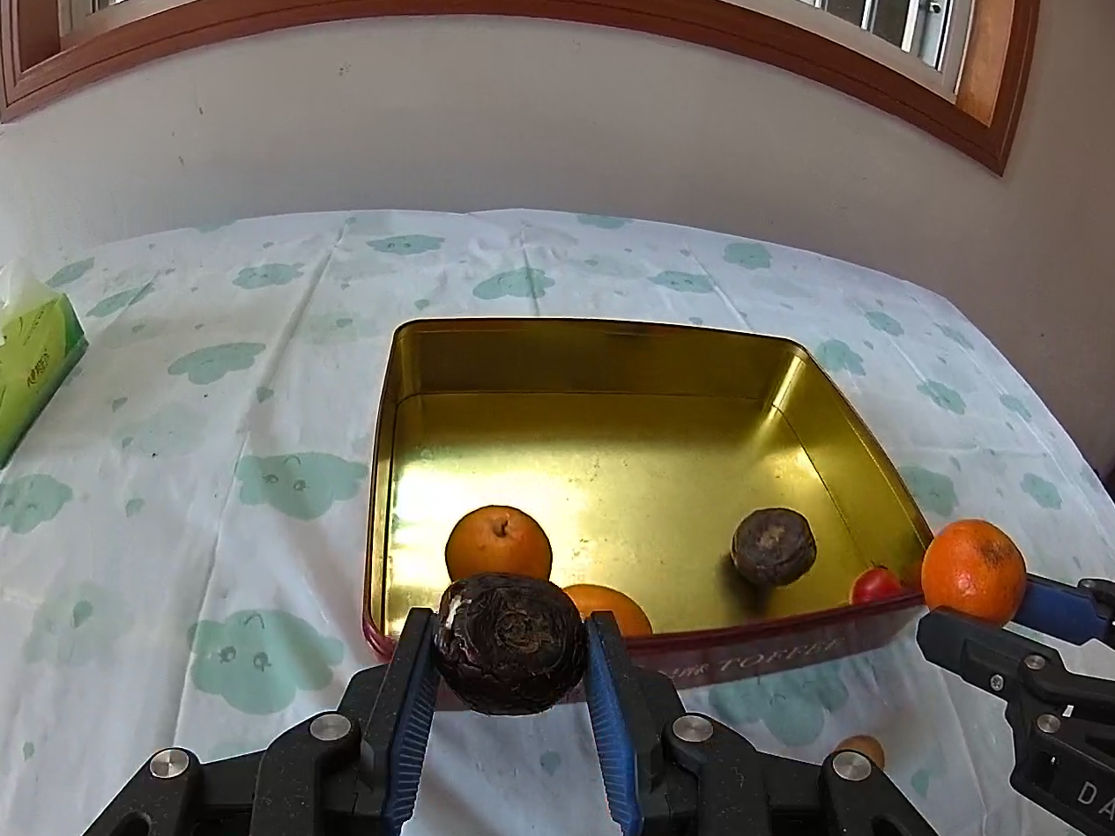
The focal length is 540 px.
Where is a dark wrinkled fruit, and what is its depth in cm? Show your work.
Position in the image: (511, 643)
Endpoints: (435, 644), (585, 644)
Size in the image = 585 − 435 = 150 px
Actual size ≈ 3.1 cm
Distance from the camera = focal length × actual size ÷ size in the image = 540 × 3.1 ÷ 150 = 11.2 cm
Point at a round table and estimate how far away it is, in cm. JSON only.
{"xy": [172, 593], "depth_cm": 20.2}
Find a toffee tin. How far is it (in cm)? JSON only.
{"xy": [841, 645], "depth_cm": 18.8}
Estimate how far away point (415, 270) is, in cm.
40.9
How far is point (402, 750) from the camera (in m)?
0.08
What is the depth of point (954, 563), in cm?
12.8
